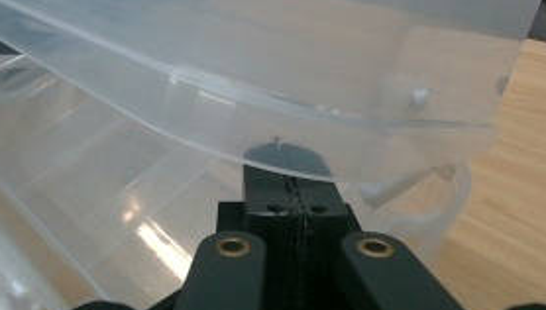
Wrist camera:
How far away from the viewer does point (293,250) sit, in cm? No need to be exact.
Around 8 cm.
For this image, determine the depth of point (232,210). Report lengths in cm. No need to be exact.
Around 9 cm.
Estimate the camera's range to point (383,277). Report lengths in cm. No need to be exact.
Around 7 cm.
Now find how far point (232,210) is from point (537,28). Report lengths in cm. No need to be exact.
Around 184 cm.
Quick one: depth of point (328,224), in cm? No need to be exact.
Around 8 cm.
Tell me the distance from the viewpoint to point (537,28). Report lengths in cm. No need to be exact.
Around 159 cm.
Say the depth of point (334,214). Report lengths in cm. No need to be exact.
Around 8 cm.
